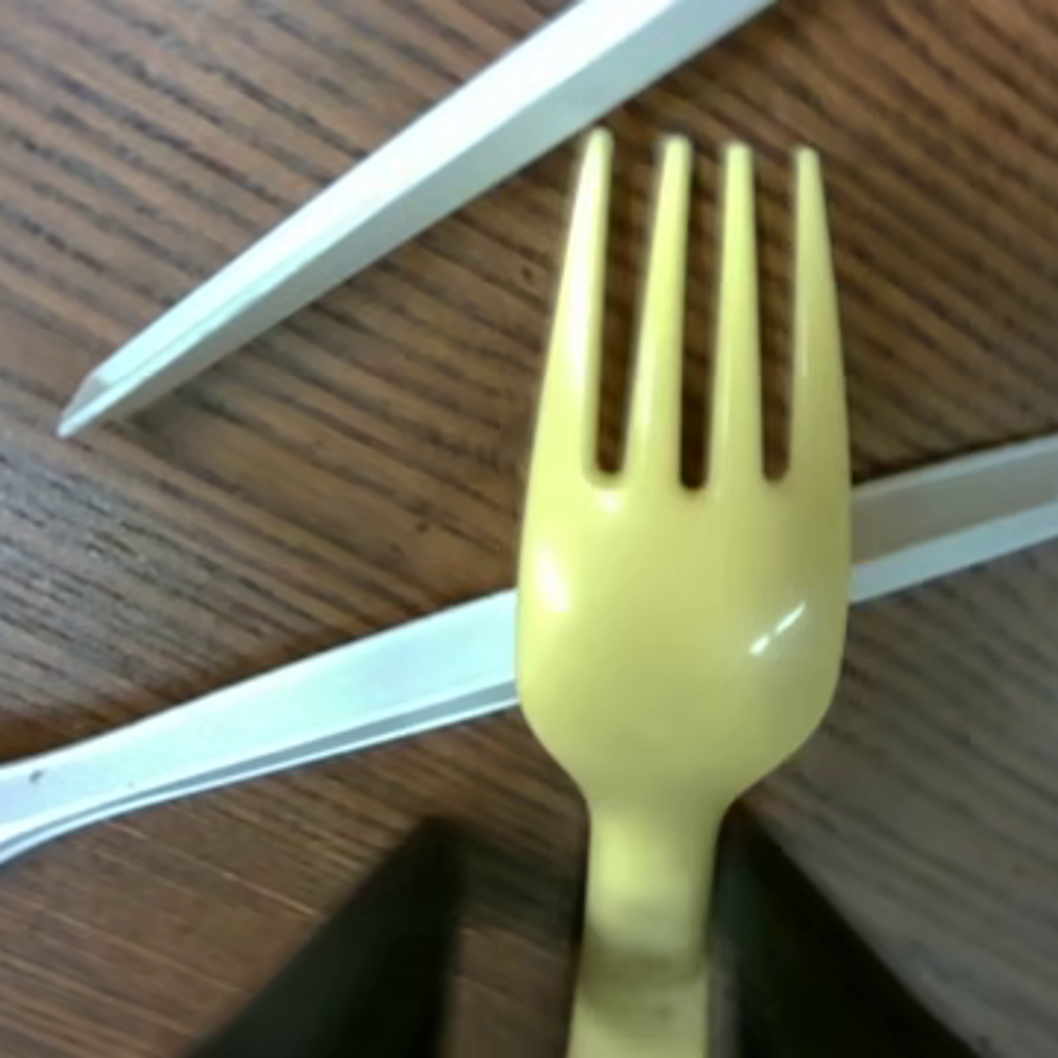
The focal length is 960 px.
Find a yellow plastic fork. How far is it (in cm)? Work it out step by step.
Pixel: (683, 586)
Edge pixels: (518, 595), (847, 595)
Size in pixels = 847 − 518 = 329 px
Real size ≈ 2.6 cm
Distance = focal length × real size ÷ size in pixels = 960 × 2.6 ÷ 329 = 7.6 cm
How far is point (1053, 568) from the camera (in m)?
0.09
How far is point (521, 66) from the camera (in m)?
0.07
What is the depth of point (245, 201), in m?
0.07
